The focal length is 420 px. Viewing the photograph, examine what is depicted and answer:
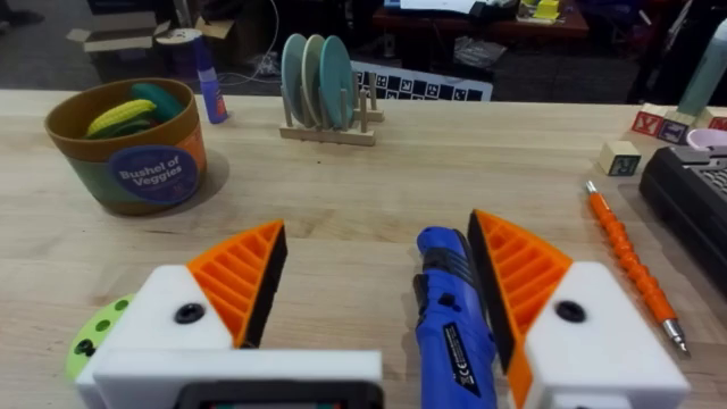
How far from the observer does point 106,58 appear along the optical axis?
9.456ft

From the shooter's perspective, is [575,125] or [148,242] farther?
[575,125]

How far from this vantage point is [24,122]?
60.0 cm

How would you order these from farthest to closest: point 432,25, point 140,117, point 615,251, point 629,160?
point 432,25 > point 629,160 > point 140,117 > point 615,251

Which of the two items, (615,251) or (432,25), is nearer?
(615,251)

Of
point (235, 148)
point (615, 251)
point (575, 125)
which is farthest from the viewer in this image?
point (575, 125)

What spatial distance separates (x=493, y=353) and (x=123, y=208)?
375 mm

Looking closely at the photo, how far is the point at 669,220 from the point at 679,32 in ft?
7.61

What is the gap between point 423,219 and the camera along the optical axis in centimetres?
42.9

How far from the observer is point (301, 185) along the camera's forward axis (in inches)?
18.73

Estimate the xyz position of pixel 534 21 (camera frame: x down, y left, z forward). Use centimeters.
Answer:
(-56.3, -52.8, 131.6)

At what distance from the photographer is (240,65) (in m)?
3.18

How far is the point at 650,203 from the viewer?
1.434 feet

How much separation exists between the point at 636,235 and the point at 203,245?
1.390ft

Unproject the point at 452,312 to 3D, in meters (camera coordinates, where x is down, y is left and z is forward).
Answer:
(0.080, -0.059, 0.291)

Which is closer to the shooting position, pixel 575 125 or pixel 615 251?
pixel 615 251

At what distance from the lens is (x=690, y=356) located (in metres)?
0.31

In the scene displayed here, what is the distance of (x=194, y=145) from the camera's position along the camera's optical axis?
1.419ft

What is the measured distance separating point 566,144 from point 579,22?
1.00 metres

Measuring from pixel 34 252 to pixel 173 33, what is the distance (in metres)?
3.06

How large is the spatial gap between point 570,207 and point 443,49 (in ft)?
4.37

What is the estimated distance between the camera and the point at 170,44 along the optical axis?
2.83 meters

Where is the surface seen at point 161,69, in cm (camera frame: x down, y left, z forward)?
(-91.5, 146.4, 295.1)
